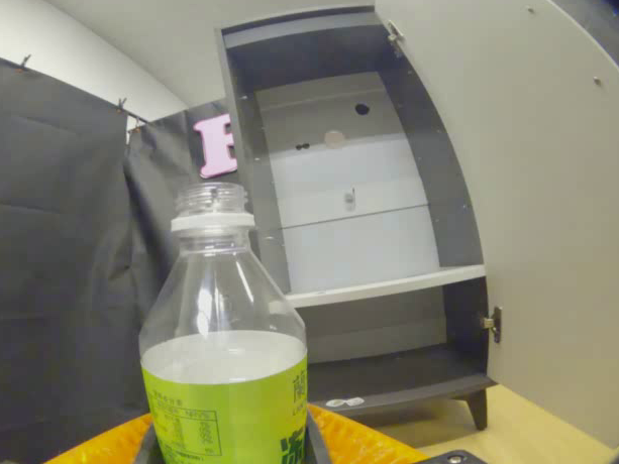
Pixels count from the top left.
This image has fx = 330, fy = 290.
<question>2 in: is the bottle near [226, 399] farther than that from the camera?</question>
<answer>Yes.</answer>
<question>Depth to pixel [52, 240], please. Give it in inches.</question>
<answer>Somewhere near 31.0 in.</answer>
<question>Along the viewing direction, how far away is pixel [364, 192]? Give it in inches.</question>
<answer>31.5 in, roughly.</answer>
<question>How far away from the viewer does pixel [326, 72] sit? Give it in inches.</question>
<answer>Roughly 33.1 in from the viewpoint.</answer>
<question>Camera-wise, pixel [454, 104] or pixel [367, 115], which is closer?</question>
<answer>Pixel [454, 104] is closer.</answer>
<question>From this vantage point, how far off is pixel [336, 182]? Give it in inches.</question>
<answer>Its depth is about 32.0 in.</answer>
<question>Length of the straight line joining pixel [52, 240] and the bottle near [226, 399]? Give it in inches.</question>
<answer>roughly 41.6 in</answer>
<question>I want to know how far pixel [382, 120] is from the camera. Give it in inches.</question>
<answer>That's 33.0 in.</answer>
